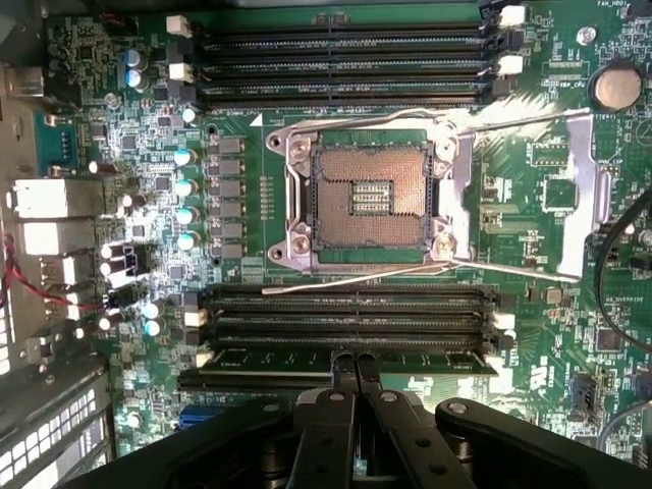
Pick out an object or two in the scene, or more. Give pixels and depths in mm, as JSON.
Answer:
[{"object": "ram", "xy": [256, 359], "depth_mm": 192}]

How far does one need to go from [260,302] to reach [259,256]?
0.024 metres

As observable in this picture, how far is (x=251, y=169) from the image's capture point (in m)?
0.199

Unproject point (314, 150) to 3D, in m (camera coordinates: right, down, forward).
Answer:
(-0.005, -0.048, 0.194)

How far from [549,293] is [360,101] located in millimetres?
132

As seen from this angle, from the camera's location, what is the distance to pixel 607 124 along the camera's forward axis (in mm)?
187

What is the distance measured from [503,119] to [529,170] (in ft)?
0.090

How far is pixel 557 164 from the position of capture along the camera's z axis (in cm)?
19.1

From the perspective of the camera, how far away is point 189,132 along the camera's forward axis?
0.199 meters

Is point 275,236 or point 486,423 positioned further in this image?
point 275,236

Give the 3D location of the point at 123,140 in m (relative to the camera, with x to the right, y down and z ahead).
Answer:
(-0.102, -0.055, 0.201)

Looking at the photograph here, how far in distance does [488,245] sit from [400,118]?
75 mm

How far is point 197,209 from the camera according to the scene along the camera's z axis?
0.204m

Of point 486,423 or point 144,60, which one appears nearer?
point 486,423

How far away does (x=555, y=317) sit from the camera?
200mm

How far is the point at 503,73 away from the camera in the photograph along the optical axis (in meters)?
0.173

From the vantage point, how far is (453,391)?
0.683 ft
